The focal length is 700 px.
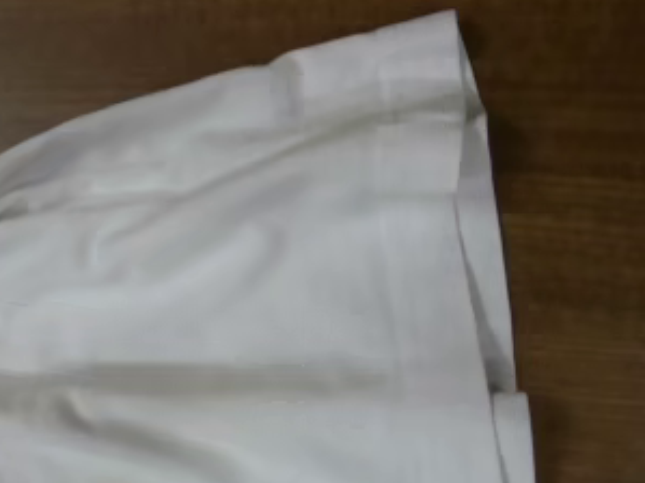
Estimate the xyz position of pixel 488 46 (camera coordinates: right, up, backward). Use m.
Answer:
(0.054, 0.064, -0.242)

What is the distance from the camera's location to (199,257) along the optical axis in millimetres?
246

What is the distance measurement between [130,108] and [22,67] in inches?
2.05

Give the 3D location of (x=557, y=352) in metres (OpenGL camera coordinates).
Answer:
(0.073, -0.035, -0.229)

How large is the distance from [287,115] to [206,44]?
42 millimetres

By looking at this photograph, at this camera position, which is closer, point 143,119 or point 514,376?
point 514,376

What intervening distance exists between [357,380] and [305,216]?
58 millimetres

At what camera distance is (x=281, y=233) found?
0.243m

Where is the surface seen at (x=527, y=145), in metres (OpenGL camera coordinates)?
(0.065, 0.031, -0.237)

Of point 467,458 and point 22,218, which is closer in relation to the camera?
point 467,458

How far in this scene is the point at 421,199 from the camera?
23.8 centimetres

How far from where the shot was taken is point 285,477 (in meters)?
0.233

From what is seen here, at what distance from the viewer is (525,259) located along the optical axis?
0.233m

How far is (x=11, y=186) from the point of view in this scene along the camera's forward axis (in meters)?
0.254

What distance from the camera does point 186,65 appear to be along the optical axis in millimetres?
256

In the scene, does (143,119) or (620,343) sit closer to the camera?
(620,343)

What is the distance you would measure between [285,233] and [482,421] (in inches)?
3.47

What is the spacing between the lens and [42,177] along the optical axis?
254 millimetres

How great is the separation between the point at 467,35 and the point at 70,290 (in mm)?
165

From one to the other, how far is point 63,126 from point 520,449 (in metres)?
0.193

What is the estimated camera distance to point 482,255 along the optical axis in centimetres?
23.4
